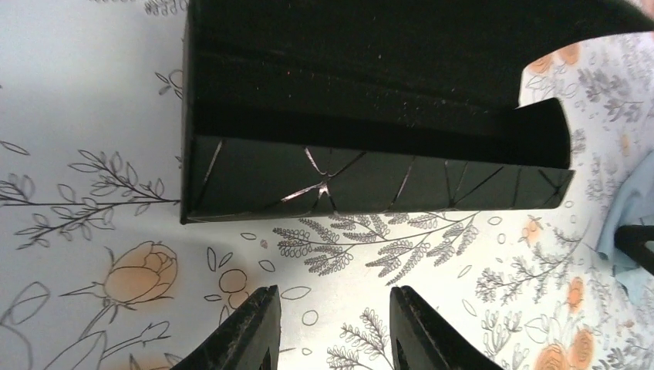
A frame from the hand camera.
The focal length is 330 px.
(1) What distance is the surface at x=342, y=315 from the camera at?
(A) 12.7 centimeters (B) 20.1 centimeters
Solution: A
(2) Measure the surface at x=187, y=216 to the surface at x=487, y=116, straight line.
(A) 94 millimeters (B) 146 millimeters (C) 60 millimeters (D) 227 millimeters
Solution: B
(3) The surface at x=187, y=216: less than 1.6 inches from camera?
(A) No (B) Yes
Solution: A
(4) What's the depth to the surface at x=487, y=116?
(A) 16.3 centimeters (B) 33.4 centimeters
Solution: A
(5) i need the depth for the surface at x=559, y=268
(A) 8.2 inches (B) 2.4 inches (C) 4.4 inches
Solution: A
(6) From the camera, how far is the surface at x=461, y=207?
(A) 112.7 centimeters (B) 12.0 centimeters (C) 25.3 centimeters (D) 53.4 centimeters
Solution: B
